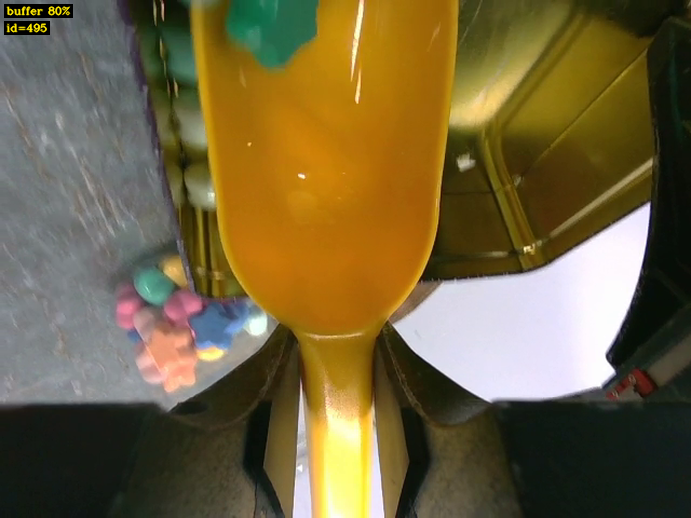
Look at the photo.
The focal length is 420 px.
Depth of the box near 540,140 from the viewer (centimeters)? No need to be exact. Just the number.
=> 20
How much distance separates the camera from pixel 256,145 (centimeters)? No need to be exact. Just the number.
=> 10
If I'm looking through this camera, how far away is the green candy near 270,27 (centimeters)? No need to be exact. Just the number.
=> 9
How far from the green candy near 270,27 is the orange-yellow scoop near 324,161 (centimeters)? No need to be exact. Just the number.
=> 3
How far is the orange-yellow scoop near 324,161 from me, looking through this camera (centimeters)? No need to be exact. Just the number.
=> 11
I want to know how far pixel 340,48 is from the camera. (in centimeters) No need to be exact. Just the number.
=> 10
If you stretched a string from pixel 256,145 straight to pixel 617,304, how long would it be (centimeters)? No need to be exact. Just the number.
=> 58
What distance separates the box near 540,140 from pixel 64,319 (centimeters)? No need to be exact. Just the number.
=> 26
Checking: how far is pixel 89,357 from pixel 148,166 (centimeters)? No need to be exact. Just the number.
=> 17
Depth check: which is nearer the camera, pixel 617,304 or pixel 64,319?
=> pixel 64,319
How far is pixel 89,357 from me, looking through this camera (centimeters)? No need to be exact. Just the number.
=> 27
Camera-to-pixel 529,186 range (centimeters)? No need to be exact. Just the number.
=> 21
